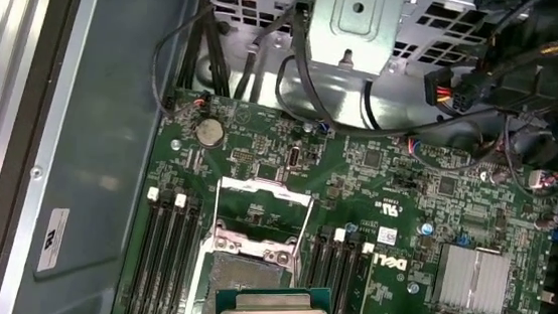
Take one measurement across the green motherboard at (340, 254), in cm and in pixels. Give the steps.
Real size ≈ 30.3 cm
Edges: (133, 234), (543, 275)
Size in the image = √((543 - 133)² + (275 - 234)²) = 412 px
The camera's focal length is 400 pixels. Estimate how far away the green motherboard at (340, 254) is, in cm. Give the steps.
Distance = focal length · real size / size in the image = 400 · 30.3 / 412 = 29.4 cm
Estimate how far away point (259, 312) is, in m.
0.149
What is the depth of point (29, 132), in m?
0.154
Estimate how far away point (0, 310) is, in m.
0.149
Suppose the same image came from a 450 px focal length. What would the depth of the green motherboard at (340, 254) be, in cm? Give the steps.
Distance = focal length · real size / size in the image = 450 · 30.3 / 412 = 33.1 cm
